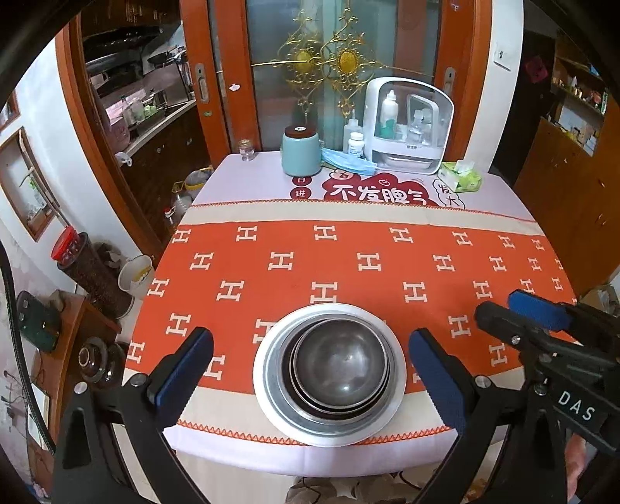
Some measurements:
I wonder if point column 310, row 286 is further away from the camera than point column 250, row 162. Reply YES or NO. NO
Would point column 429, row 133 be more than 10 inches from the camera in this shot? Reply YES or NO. YES
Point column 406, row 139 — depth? 24.2 inches
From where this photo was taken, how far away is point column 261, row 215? 22.2 inches
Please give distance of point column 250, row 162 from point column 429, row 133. 23.3 inches
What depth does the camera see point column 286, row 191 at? 24.6 inches
